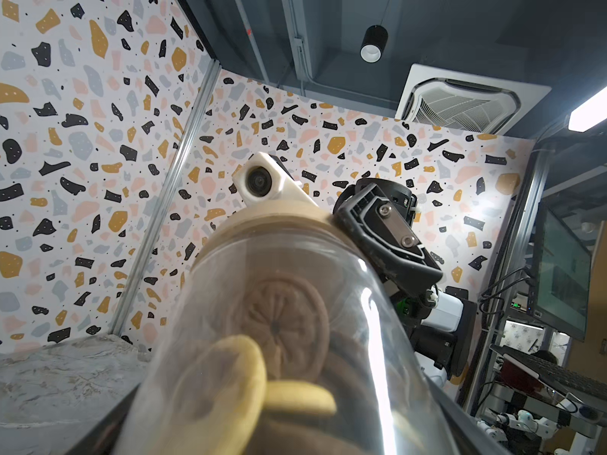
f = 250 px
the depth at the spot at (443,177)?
788 millimetres
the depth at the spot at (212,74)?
904 millimetres
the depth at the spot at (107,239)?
695 millimetres
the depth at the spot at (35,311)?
559 millimetres
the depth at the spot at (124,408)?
56 millimetres
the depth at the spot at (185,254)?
827 millimetres
